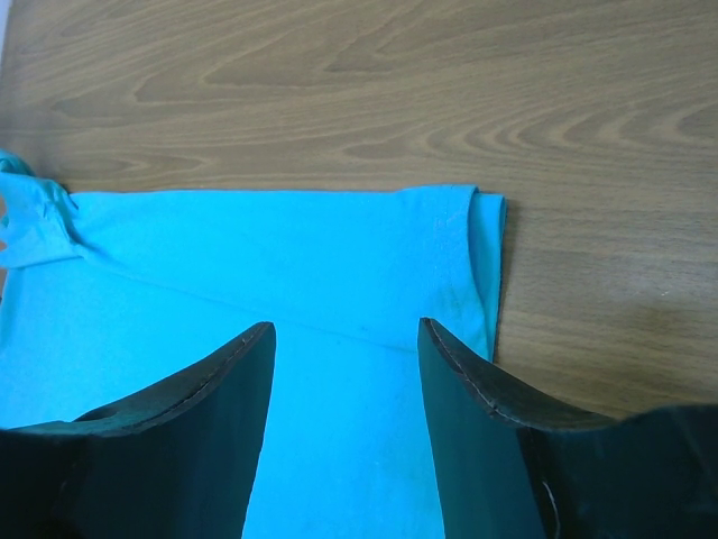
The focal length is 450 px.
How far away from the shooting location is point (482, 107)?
0.236 metres

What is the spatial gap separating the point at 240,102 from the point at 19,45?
50.0 cm

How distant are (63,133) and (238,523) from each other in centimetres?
55.9

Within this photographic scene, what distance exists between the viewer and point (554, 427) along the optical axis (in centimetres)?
6.0

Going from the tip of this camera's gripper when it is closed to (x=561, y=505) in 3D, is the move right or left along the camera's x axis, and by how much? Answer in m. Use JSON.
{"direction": "right", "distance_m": 0.029}

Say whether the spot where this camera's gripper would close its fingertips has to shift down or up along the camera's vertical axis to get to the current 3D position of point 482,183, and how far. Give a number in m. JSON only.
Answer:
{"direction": "up", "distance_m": 0.066}

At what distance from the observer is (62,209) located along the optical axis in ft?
1.507

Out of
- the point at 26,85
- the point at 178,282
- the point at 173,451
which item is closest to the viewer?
the point at 173,451

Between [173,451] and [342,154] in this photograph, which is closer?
[173,451]

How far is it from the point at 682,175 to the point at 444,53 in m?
0.139

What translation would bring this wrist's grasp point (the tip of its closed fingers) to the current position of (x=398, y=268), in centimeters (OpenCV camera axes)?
(2.6, -2.1, 9.8)

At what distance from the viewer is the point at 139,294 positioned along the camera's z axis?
38.7 cm

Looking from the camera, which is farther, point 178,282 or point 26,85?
point 26,85

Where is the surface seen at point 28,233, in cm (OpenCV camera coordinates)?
(-38.3, -4.5, 50.5)

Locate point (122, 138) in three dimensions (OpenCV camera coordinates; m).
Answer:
(-0.236, -0.133, 0.436)

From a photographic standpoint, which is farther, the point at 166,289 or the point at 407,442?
the point at 166,289

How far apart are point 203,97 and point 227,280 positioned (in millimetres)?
164

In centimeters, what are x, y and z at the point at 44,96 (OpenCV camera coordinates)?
(-39.7, -22.1, 54.9)

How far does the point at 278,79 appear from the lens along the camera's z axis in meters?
0.324

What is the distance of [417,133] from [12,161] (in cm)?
47.8

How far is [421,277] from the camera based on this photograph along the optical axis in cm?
23.7

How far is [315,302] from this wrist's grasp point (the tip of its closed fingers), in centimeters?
13.1

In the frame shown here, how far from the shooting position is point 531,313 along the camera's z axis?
21.3 cm

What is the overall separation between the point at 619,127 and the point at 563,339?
100 millimetres

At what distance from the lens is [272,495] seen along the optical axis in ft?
0.931

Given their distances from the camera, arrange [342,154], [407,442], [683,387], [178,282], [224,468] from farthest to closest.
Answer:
1. [178,282]
2. [342,154]
3. [407,442]
4. [683,387]
5. [224,468]

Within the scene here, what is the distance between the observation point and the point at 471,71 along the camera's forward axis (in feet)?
0.794
